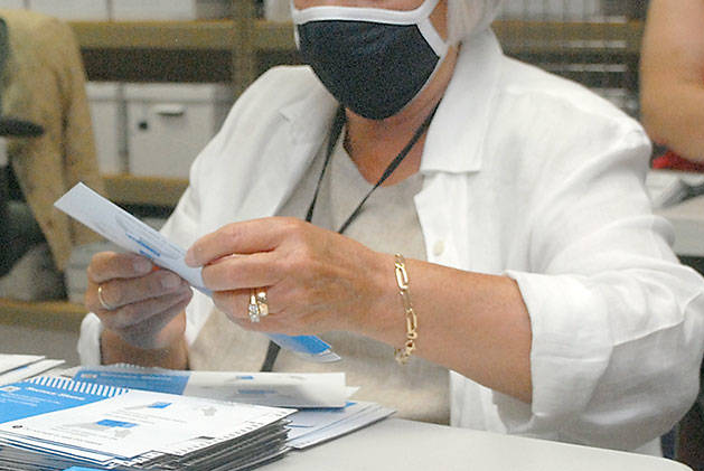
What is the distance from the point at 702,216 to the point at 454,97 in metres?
0.73

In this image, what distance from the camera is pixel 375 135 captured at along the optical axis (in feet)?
5.26

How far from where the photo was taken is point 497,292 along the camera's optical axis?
4.10 ft

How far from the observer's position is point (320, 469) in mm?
1051

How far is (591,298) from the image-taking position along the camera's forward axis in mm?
1261

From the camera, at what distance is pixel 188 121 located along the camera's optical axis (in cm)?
431

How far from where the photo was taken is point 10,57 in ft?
12.4

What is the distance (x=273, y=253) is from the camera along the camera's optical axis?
114 cm

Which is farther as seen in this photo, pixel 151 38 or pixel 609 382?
pixel 151 38

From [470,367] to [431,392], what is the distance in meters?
0.17

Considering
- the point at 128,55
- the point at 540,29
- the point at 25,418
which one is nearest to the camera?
the point at 25,418

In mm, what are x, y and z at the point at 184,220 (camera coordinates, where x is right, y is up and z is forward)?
(-188, 16, 1653)

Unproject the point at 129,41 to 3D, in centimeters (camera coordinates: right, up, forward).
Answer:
(-66, 58, 438)

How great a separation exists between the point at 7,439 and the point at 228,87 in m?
3.26

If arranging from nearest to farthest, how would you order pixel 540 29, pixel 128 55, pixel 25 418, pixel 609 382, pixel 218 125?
1. pixel 25 418
2. pixel 609 382
3. pixel 540 29
4. pixel 218 125
5. pixel 128 55

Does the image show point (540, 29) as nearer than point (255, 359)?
No

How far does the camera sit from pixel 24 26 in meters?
3.83

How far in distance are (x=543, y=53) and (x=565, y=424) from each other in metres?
2.27

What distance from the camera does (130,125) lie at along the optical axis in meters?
4.43

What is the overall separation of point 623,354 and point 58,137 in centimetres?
285

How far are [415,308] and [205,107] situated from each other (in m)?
3.10

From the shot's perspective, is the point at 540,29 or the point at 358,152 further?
the point at 540,29

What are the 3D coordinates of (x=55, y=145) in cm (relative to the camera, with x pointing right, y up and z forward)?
(-79, 24, 392)
